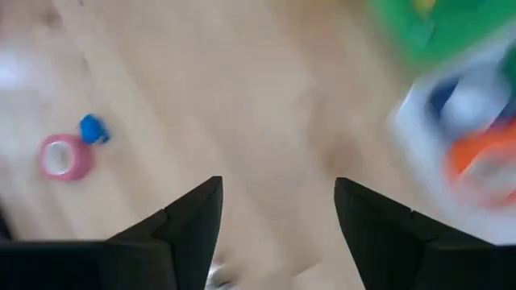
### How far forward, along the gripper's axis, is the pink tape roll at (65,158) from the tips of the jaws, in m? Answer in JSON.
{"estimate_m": 0.211}

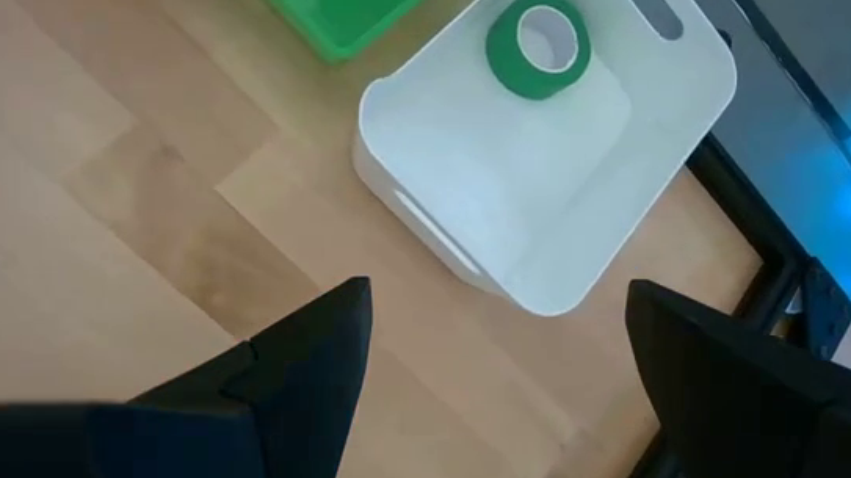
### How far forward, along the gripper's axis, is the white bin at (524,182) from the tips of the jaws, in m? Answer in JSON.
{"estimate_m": 0.215}

